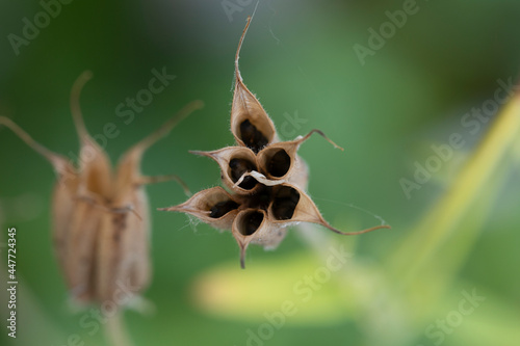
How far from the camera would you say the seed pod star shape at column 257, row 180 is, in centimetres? 10.4 centimetres
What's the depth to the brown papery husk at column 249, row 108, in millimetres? 107 millimetres
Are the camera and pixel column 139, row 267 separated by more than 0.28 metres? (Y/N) N
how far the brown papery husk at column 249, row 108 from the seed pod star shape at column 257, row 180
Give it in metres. 0.010 metres
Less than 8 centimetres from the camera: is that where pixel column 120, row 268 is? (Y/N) N
